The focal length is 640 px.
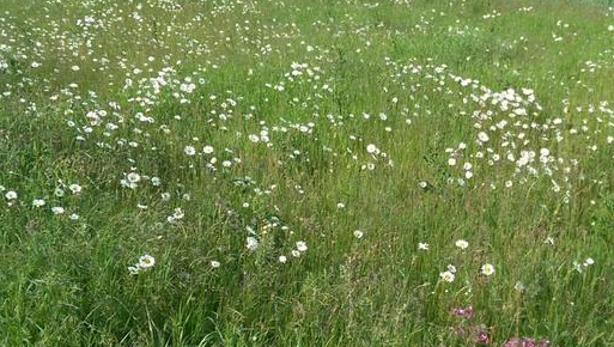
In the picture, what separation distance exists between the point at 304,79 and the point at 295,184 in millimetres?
2706

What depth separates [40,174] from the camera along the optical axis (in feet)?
13.2

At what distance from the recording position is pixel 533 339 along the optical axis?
2.38 m

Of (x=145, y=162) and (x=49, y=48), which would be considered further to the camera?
(x=49, y=48)

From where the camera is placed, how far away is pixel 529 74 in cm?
713

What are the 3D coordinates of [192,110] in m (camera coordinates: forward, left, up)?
(6.25, 1.02, 0.57)

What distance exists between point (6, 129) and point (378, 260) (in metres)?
2.98

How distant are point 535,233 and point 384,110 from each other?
2.64 metres

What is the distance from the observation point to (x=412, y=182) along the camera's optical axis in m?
4.54

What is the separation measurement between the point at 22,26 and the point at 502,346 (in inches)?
417

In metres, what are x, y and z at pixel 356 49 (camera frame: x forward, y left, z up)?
(8.85, -0.69, 1.67)

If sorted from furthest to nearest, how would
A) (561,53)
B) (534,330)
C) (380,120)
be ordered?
1. (561,53)
2. (380,120)
3. (534,330)

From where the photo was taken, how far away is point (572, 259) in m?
3.26

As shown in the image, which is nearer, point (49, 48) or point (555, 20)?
point (49, 48)

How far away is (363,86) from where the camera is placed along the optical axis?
6.73 m

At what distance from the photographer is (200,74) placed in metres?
7.47

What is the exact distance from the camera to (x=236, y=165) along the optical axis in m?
4.95

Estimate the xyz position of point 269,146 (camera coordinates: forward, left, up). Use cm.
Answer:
(523, 27, 21)

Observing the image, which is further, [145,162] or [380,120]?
[380,120]

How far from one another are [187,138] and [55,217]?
7.21 feet

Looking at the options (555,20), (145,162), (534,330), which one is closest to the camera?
(534,330)

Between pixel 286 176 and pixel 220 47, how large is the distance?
5097 mm

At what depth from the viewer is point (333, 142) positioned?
17.9ft
